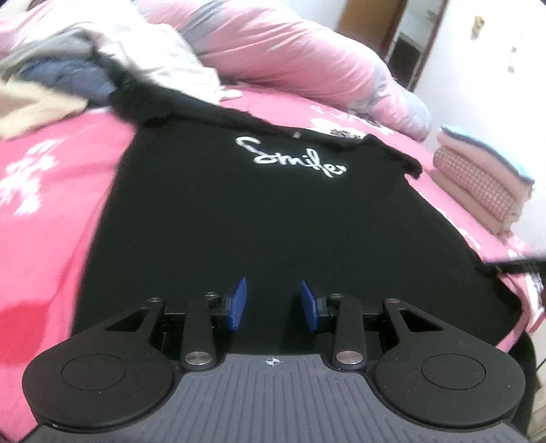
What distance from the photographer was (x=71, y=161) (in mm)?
210

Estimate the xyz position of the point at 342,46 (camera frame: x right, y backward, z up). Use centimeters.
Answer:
(21.7, -64.7, 56.4)

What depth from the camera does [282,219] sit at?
0.799 feet

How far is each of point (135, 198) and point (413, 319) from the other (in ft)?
0.71

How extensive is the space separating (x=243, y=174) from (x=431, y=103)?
2.04 metres

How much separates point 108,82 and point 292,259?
0.45 m

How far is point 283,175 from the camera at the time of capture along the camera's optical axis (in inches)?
12.41

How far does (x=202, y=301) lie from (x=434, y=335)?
84 mm

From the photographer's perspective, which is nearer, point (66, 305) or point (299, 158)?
point (66, 305)

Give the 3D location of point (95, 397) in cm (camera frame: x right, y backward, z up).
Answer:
(-4.0, -3.7, -3.9)

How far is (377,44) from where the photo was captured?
2.07 metres

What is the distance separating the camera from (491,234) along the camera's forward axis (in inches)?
17.83

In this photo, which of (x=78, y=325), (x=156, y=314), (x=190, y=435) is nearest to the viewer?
(x=190, y=435)

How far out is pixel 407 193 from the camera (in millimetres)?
397

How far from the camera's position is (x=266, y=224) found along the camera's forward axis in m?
0.23

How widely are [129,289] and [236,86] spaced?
2.240ft

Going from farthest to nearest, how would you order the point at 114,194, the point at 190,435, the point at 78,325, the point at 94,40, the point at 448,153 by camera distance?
the point at 448,153 > the point at 94,40 > the point at 114,194 > the point at 78,325 > the point at 190,435

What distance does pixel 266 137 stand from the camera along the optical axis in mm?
407

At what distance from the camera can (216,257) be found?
183 mm

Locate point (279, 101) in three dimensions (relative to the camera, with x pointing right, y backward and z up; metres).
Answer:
(0.016, -0.645, 0.338)

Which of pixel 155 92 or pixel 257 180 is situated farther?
pixel 155 92

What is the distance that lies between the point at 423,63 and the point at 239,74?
6.388ft

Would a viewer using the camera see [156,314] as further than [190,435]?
Yes
